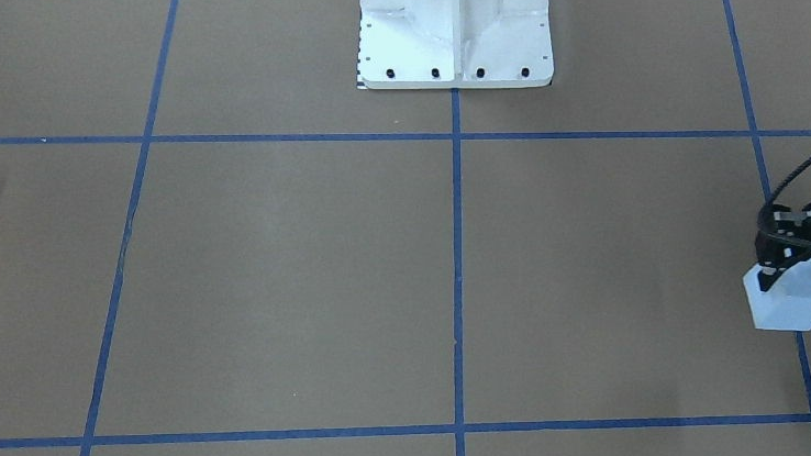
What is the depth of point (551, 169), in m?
0.979
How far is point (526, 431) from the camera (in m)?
0.837
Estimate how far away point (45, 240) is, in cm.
91.0
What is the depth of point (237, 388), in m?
0.843
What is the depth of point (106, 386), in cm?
83.5
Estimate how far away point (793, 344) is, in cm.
89.5
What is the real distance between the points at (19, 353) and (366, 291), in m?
0.385
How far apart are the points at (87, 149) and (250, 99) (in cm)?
21.0
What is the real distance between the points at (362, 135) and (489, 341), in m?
0.335
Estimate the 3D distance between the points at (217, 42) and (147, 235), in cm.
30.8
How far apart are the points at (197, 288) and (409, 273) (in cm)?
24.5
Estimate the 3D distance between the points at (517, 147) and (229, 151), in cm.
36.7
